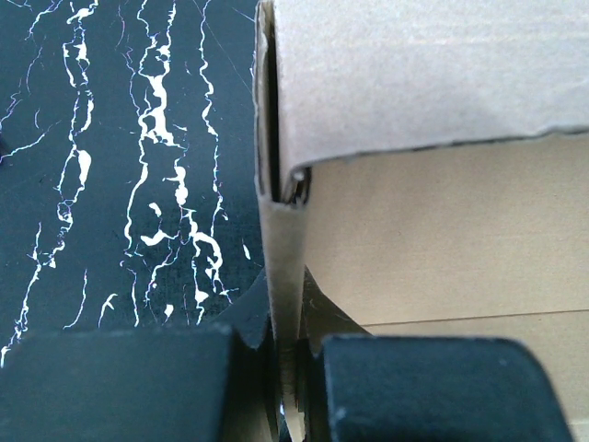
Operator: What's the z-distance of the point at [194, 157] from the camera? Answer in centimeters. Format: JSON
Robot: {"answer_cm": 25.2}
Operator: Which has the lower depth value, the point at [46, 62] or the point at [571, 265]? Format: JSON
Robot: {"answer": "point at [571, 265]"}
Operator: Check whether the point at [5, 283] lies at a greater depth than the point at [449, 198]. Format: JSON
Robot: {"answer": true}
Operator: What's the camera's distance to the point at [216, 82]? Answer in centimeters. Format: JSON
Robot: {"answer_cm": 27.1}
